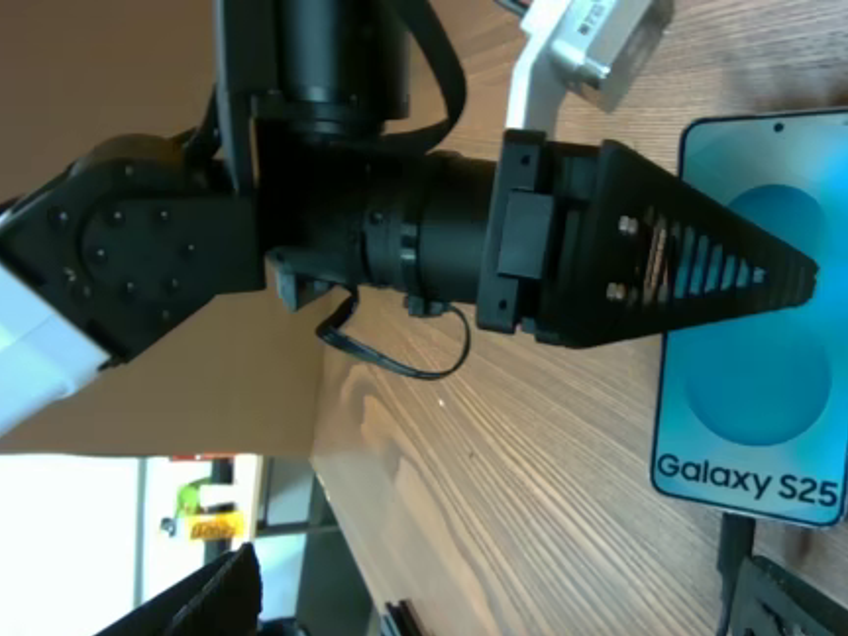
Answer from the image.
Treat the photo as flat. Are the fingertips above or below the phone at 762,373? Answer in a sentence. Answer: In the photo, the fingertips are below the phone at 762,373.
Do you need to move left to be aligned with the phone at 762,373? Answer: No
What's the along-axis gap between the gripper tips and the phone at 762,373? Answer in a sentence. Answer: Looking down the gripper's axis, the fingertips are behind the phone at 762,373 by 0.139 metres.
